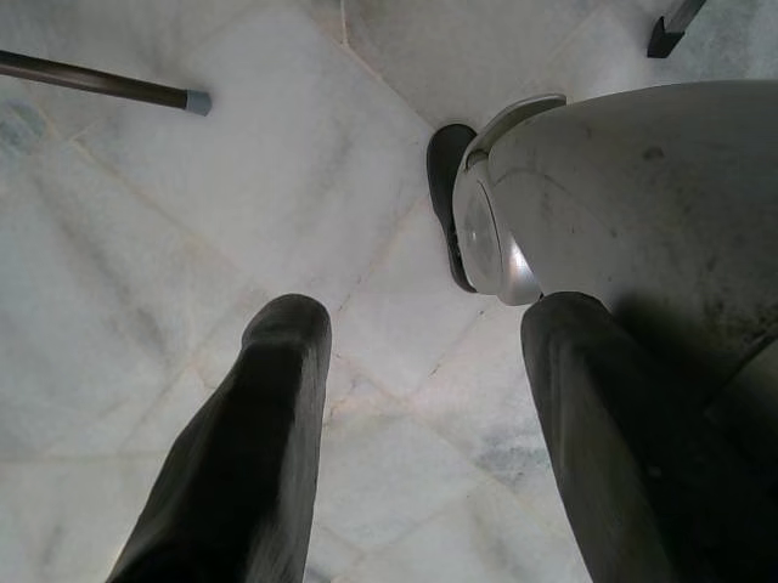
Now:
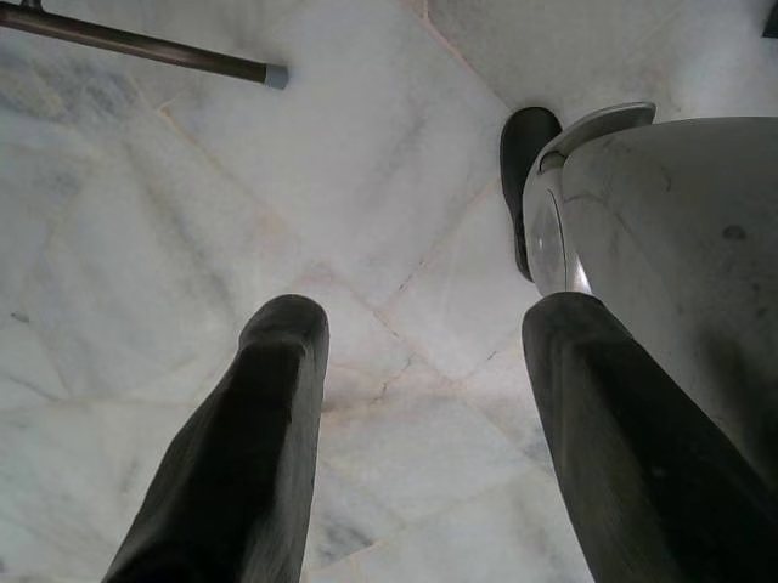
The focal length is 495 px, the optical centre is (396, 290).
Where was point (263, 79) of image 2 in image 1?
[184, 105]
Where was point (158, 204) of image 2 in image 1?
[75, 240]
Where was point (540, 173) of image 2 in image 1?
[467, 170]
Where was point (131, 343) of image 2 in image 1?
[50, 393]
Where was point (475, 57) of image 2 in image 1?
[396, 79]
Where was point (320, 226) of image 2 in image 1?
[253, 252]
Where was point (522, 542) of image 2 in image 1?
[481, 556]
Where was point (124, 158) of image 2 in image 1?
[34, 193]
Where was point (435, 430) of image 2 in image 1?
[386, 451]
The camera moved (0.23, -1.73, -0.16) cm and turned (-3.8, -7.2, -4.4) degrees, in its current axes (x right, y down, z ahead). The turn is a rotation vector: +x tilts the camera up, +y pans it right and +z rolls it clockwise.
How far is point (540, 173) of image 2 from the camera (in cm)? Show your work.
Match in image 1: (467, 170)
Lens distortion: small
Without the rotation = (467, 170) rotated by (3.8, 7.2, 4.4) degrees = (545, 139)
Parallax in y = 139 - 173 = -34 px
Pixels from centre = 139 - 290 = -151 px
Depth = (focal length * move down - pixels from centre * move ahead) / parallax = (495 * (-1.73) - (-151) * (-0.16)) / (-34) = (-856.35 - 24.16) / (-34) = -880.51 / (-34) = 25.9 cm
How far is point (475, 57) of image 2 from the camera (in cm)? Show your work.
Match in image 1: (396, 79)
Lens distortion: small
Without the rotation = (396, 79) rotated by (3.8, 7.2, 4.4) degrees = (478, 40)
Parallax in y = 40 - 57 = -17 px
Pixels from centre = 40 - 290 = -250 px
Depth = (focal length * move down - pixels from centre * move ahead) / parallax = (495 * (-1.73) - (-250) * (-0.16)) / (-17) = (-856.35 - 40) / (-17) = -896.35 / (-17) = 52.7 cm
